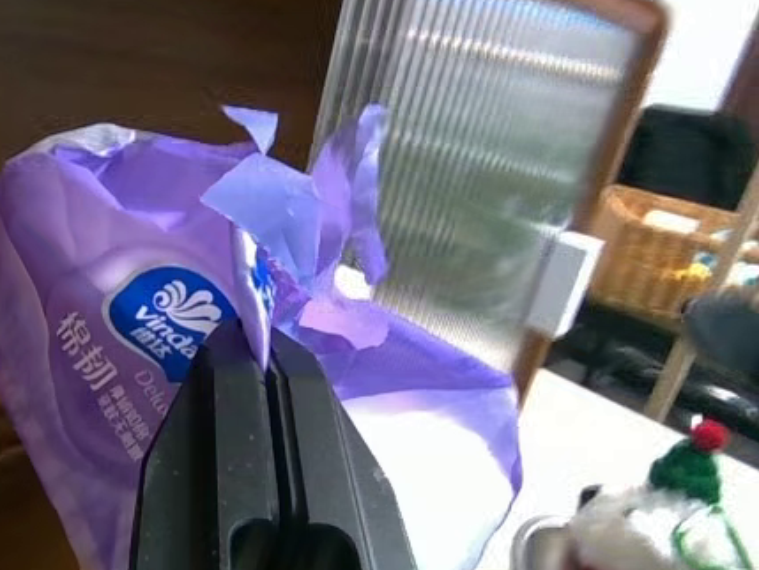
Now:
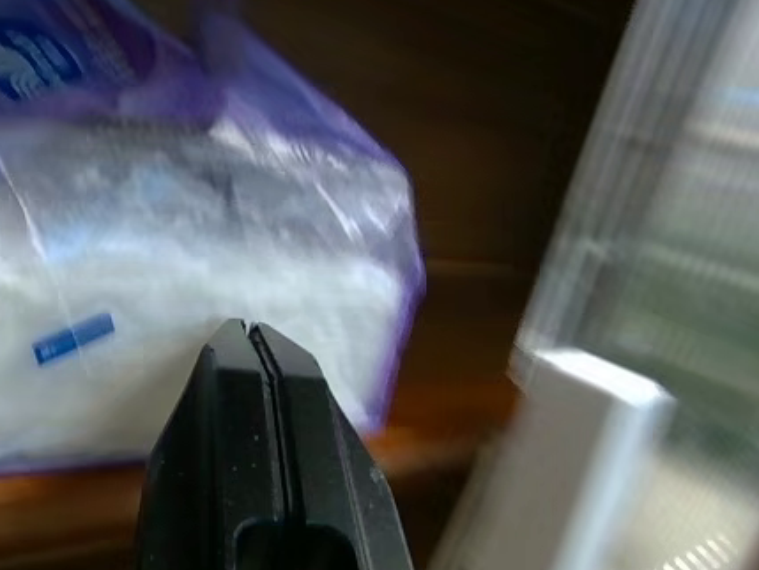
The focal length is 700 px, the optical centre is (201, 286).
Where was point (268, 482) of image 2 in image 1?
on the gripper
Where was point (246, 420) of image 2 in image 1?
on the gripper
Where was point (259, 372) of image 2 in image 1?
on the gripper
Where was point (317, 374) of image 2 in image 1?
on the gripper
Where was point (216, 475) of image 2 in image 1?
on the gripper
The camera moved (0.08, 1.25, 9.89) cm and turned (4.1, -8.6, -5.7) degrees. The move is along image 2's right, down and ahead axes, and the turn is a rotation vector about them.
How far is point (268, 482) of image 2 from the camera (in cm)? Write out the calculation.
Match in image 1: it moves with the camera, so can't triangulate
Depth by eye ≈ 7.3 cm
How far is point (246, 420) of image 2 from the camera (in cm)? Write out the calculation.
Match in image 1: it moves with the camera, so can't triangulate
Depth by eye ≈ 8.1 cm
